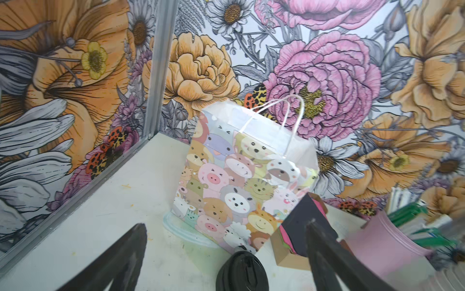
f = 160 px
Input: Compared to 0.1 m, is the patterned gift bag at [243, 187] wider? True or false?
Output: True.
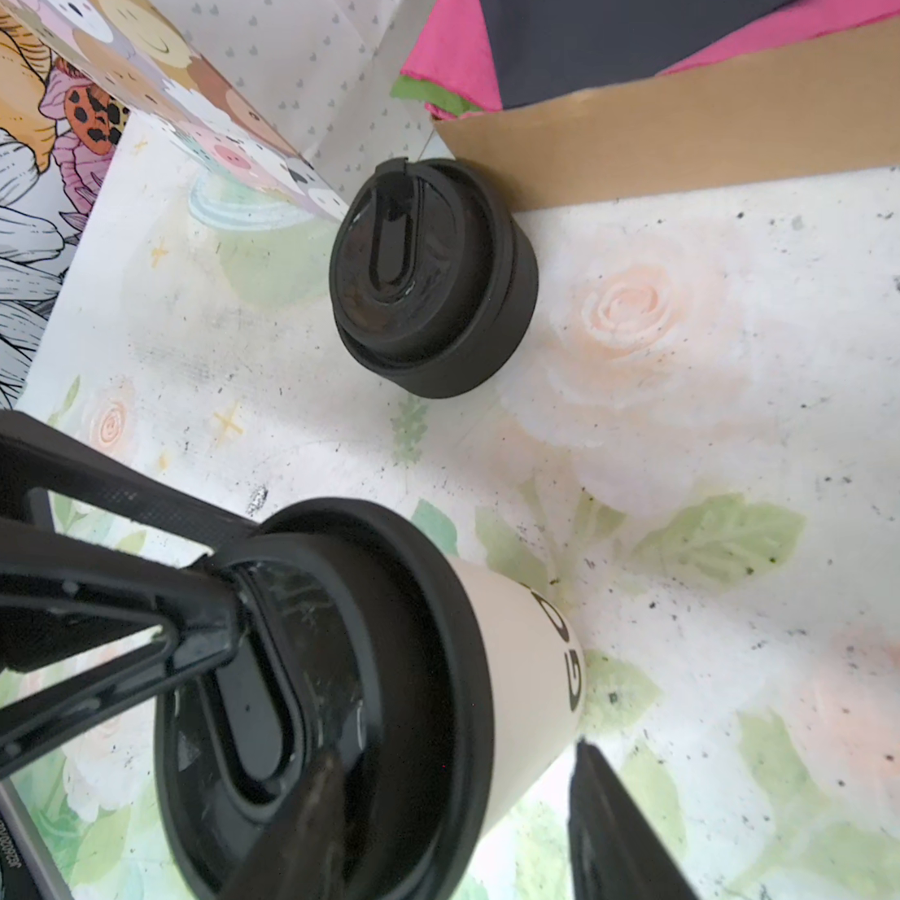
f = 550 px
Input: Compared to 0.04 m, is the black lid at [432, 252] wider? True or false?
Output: True.
